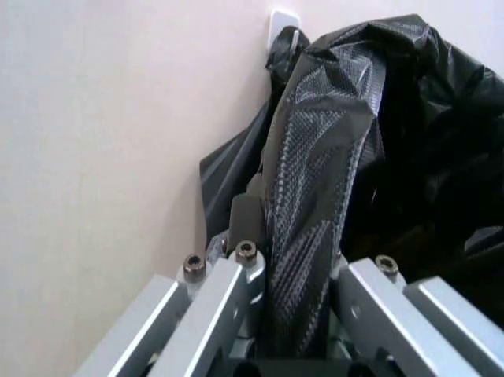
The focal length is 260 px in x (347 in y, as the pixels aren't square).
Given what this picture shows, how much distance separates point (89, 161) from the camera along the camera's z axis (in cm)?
31.2

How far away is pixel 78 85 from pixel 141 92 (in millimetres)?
68

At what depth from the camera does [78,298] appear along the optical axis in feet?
1.07

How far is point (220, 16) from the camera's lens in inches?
13.66

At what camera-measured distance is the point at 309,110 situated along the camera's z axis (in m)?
0.10

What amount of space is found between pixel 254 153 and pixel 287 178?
9.77 inches

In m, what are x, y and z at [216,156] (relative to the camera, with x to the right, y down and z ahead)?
(-0.046, -0.035, 0.349)

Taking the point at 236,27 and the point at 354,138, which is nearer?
the point at 354,138

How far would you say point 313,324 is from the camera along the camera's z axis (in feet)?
0.28

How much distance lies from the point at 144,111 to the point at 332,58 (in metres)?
0.28

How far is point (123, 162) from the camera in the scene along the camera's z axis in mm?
327

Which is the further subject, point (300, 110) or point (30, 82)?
point (30, 82)

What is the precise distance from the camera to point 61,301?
32.1 centimetres

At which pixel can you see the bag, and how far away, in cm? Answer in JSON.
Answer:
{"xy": [310, 189], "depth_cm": 9.4}

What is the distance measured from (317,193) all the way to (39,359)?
15.90 inches

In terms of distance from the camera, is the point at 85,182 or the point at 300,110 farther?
the point at 85,182

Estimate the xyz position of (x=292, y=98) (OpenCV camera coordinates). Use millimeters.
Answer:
(17, -28, 105)

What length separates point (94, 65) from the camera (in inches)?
11.84
